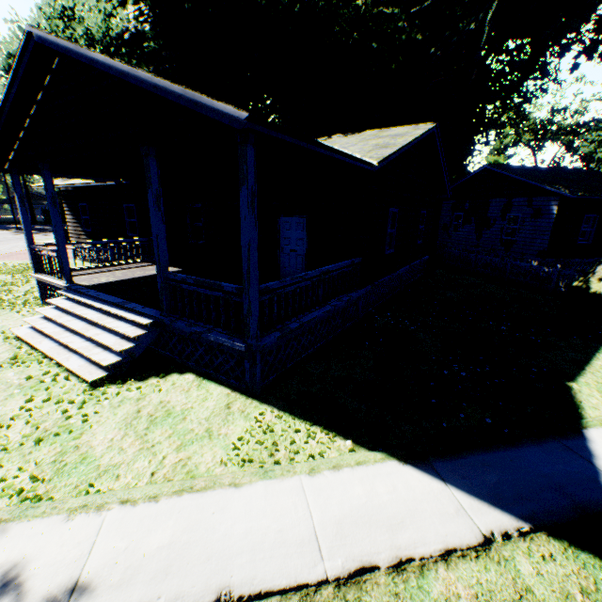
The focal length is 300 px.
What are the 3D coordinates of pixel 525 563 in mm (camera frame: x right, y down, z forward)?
(2200, 2578, 2951)

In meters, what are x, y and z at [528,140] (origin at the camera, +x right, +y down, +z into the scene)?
(39.08, -27.59, 51.78)

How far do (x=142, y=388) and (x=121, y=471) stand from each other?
2.08 meters

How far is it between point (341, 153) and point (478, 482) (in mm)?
5660

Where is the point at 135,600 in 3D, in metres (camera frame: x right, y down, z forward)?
(-1.43, 2.60, 2.62)

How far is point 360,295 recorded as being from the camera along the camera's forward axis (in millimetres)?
9477

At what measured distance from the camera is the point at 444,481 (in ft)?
12.7

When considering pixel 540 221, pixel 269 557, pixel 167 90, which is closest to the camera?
pixel 269 557

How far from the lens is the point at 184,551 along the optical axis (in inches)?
118

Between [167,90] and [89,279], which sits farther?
[89,279]

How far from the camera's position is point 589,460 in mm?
4238

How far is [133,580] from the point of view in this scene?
275 centimetres

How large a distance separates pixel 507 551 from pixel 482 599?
63cm

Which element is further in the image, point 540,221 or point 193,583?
point 540,221

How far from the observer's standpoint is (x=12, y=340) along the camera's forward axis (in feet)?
25.7

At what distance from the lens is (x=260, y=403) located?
17.9ft

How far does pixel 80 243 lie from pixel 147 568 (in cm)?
1211

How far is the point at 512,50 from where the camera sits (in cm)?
1680

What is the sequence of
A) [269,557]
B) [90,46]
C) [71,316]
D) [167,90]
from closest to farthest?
[269,557]
[167,90]
[71,316]
[90,46]

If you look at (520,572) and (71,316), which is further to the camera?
(71,316)

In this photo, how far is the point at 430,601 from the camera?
8.69ft

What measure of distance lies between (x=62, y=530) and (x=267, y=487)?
217cm

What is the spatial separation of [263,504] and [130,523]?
56.5 inches
